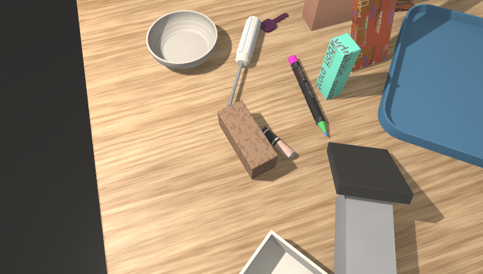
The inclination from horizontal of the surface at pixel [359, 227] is 0 degrees.
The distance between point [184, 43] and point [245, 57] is 89 mm.
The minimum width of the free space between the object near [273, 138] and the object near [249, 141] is 4 mm.
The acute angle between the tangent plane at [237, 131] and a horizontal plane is 0 degrees.
